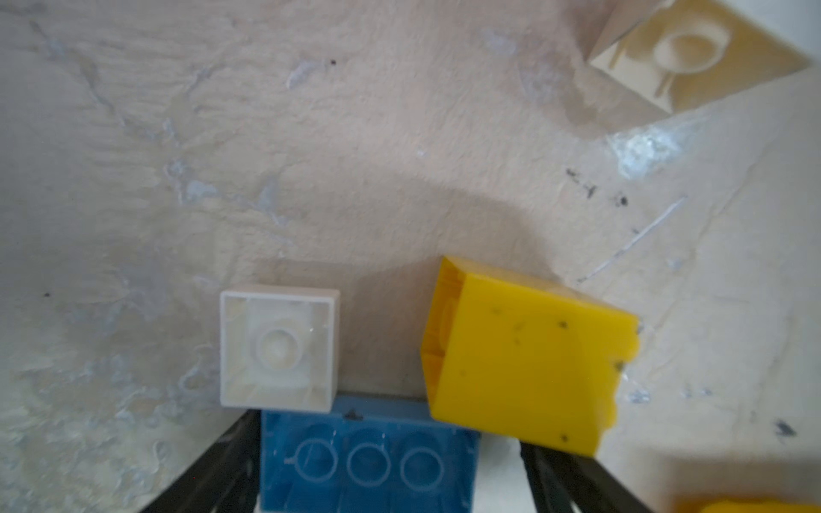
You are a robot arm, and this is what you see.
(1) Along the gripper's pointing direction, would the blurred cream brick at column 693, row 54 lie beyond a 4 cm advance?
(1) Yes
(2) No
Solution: (2) No
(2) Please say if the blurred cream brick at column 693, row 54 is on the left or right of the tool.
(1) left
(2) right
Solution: (2) right
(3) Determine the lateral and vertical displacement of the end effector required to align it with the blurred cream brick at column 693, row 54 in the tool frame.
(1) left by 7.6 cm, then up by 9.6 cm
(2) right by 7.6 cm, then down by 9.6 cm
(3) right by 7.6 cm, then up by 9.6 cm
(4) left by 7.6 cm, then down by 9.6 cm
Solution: (3) right by 7.6 cm, then up by 9.6 cm
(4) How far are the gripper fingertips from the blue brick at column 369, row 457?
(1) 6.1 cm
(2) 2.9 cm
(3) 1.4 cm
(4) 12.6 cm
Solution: (3) 1.4 cm
